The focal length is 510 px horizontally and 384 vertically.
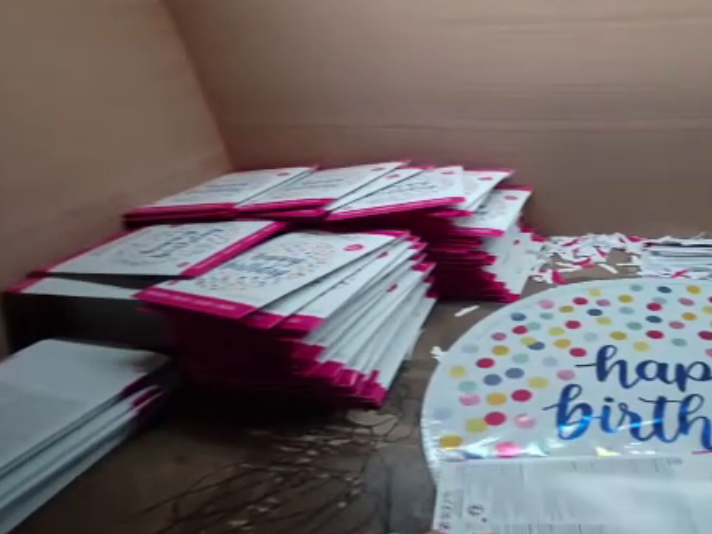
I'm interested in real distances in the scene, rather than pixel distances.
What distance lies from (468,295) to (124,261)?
0.33m

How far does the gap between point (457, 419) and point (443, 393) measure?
0.123ft

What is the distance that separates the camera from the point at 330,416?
439 millimetres

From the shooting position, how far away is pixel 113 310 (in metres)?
0.51

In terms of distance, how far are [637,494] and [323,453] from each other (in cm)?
22.7

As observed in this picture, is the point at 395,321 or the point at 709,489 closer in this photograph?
the point at 709,489

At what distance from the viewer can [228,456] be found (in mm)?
421

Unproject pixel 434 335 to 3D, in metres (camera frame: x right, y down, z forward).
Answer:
(0.079, 0.091, 0.509)

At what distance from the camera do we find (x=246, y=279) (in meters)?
0.45

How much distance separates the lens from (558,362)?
0.43m

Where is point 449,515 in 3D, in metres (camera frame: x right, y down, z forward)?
(0.058, 0.206, 0.312)

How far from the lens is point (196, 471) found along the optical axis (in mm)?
414

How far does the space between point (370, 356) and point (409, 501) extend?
0.15 meters

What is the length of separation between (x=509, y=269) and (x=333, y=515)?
0.36 m

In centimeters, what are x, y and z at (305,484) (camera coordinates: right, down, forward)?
(-3.1, 20.0, 37.6)

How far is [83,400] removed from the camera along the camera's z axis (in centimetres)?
45.2

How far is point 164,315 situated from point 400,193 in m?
0.26

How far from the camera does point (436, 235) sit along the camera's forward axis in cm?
51.8

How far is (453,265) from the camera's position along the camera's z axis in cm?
52.9
